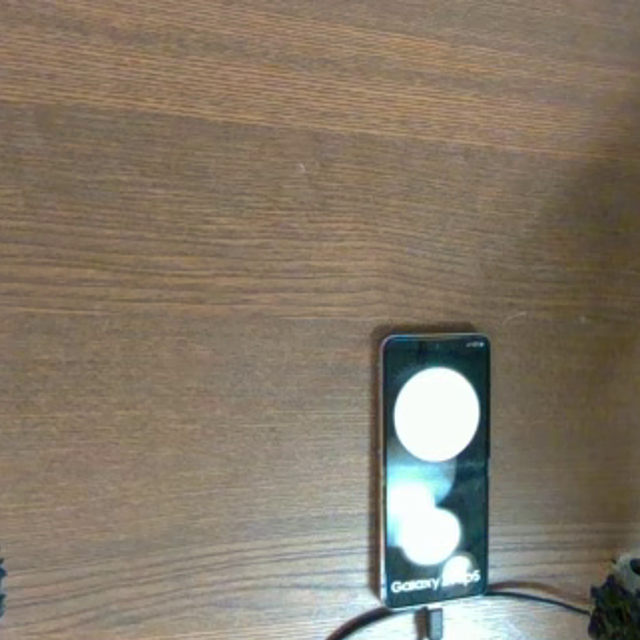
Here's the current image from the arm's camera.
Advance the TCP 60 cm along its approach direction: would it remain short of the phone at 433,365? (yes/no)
no
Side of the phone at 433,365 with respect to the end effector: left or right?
right
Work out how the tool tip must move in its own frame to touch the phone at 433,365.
right 7.1 cm, down 9.9 cm, forward 27.1 cm
